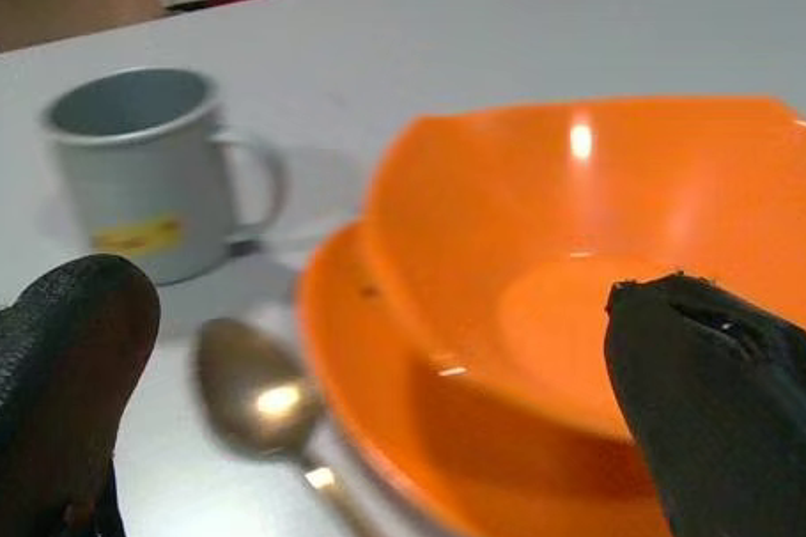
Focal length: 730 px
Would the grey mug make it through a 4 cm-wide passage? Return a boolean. false
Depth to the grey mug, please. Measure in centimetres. 28.1 cm
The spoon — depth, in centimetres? 24.1 cm
